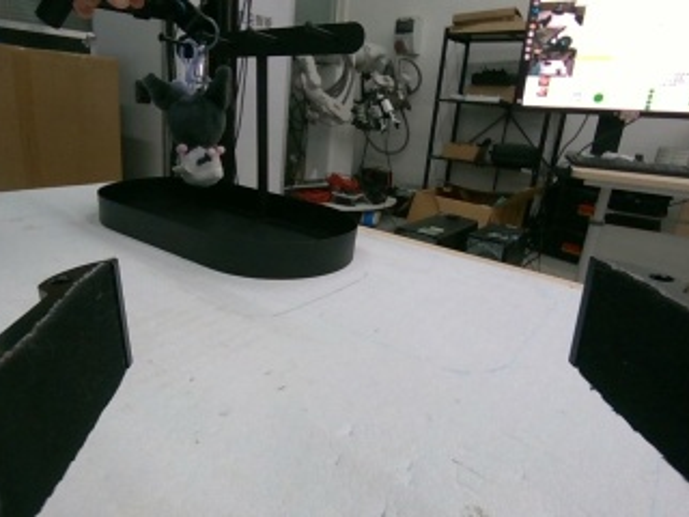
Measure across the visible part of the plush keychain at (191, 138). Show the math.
Real size ~ 10.8 cm
Edges: (187, 85), (196, 184)
Size in pixels = sqrt((196 - 187)**2 + (184 - 85)**2) = 99 px
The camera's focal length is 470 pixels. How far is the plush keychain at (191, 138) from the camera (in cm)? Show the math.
Depth = focal length * real size / size in pixels = 470 * 10.8 / 99 = 51.3 cm
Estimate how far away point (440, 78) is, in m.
3.02
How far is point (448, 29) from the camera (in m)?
2.84
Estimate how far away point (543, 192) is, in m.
2.59
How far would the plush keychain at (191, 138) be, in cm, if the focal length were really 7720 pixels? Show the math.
Depth = focal length * real size / size in pixels = 7720 * 10.8 / 99 = 842.2 cm
